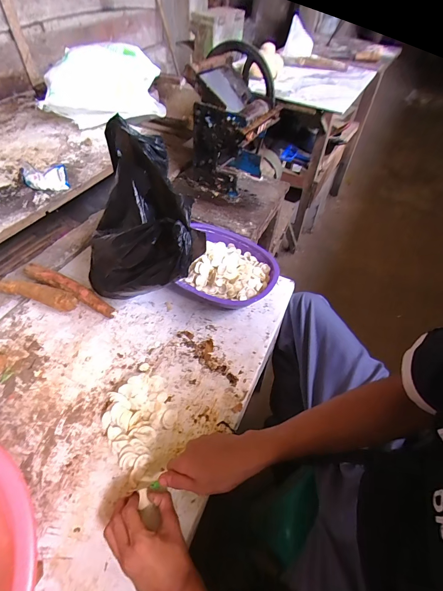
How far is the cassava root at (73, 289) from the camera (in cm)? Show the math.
Opposite edges: (26, 266), (115, 312)
True size ≈ 23.0 cm
Size in pixels = √((115 − 26)² + (312 − 266)²) = 100 px
Focal length ≈ 300 px
Distance = focal length × true size / size in pixels = 300 × 23.0 / 100 = 69.0 cm
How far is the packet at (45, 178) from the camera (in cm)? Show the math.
Opposite edges: (21, 178), (67, 176)
True size ≈ 13.8 cm
Size in pixels = √((67 − 21)² + (178 − 176)²) = 46 px
Distance = focal length × true size / size in pixels = 300 × 13.8 / 46 = 90.0 cm
